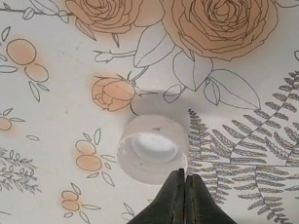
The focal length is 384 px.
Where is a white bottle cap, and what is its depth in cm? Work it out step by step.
Position in the image: (149, 147)
Edges: (117, 150), (187, 150)
Size in pixels = 187 - 117 = 70 px
Actual size ≈ 3.1 cm
Distance from the camera = focal length · actual size / size in pixels = 384 · 3.1 / 70 = 17.0 cm
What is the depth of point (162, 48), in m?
0.144
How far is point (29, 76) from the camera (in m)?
0.158
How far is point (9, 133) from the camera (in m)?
0.180
